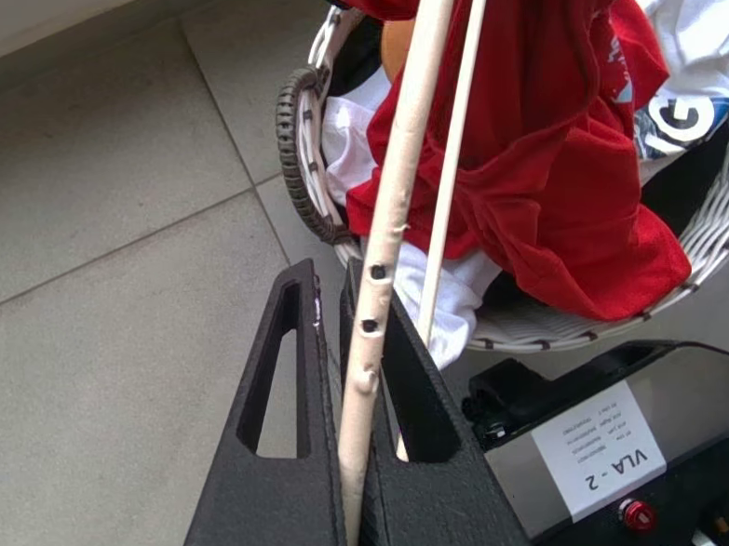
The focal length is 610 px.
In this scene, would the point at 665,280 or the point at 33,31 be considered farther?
the point at 33,31

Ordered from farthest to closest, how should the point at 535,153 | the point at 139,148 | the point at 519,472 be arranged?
the point at 139,148 → the point at 519,472 → the point at 535,153

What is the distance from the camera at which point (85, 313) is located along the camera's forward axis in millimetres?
739

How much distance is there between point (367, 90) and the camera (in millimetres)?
501

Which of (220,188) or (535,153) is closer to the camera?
(535,153)

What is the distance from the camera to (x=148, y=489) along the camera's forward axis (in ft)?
2.466

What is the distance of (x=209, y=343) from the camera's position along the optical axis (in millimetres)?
772

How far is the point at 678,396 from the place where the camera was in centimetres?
60.4

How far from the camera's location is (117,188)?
2.468ft

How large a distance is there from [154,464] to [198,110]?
46.9 centimetres

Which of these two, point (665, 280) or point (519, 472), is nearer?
point (665, 280)

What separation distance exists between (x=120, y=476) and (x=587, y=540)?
0.548m

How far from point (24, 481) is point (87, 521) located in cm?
9.7

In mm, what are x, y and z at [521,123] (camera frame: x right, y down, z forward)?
(84, -82, 354)

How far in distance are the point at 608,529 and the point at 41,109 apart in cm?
79.6

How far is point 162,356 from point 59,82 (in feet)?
1.241

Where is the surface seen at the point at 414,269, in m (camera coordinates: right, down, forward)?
(0.035, -0.003, 0.455)

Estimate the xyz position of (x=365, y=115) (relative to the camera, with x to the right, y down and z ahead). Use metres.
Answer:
(-0.001, -0.123, 0.486)

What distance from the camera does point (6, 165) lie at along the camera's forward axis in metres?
0.722

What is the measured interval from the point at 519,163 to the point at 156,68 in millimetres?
580

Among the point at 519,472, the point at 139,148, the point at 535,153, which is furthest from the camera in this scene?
the point at 139,148

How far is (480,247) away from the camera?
443mm

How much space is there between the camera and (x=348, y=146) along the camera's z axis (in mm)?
473
